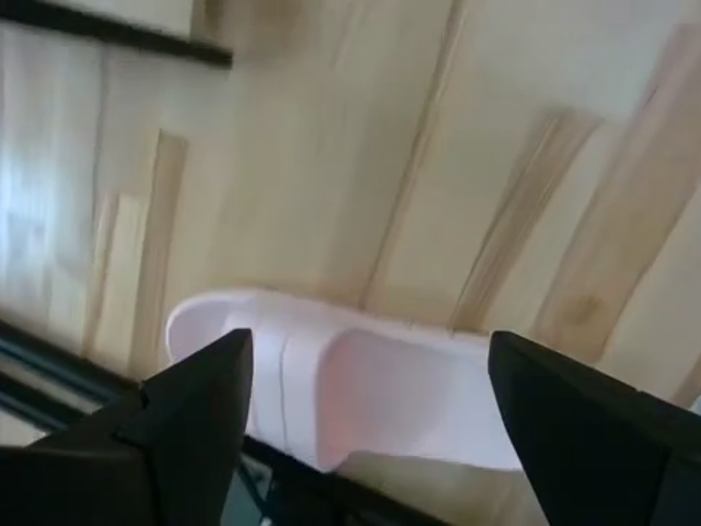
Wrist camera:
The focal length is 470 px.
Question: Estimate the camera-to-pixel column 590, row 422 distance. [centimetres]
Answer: The range from the camera to pixel column 590, row 422 is 7.3 cm.

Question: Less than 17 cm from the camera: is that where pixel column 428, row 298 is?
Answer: Nope

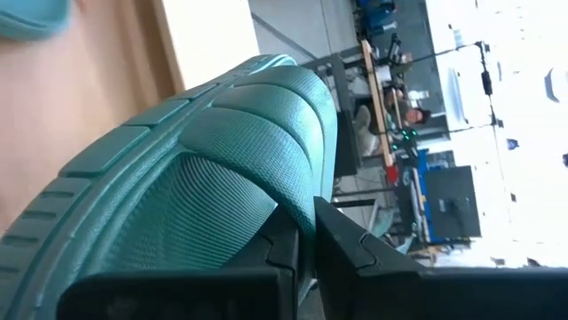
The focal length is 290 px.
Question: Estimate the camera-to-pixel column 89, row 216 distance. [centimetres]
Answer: The range from the camera to pixel column 89, row 216 is 7.4 cm.

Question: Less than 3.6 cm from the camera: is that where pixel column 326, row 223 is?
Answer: Nope

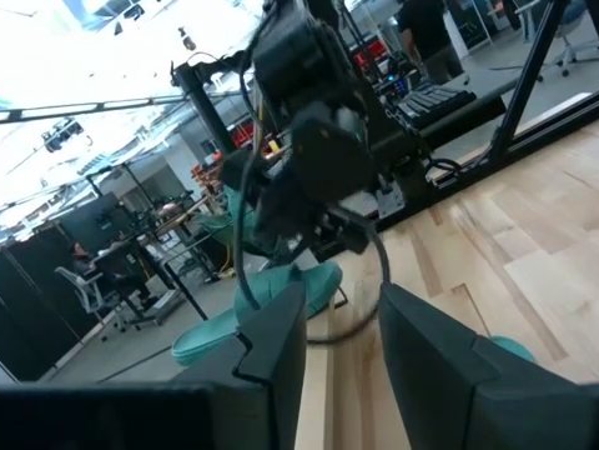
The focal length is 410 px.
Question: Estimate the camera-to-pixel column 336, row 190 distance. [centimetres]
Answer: The range from the camera to pixel column 336, row 190 is 29.2 cm.

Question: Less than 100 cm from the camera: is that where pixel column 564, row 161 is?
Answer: Yep

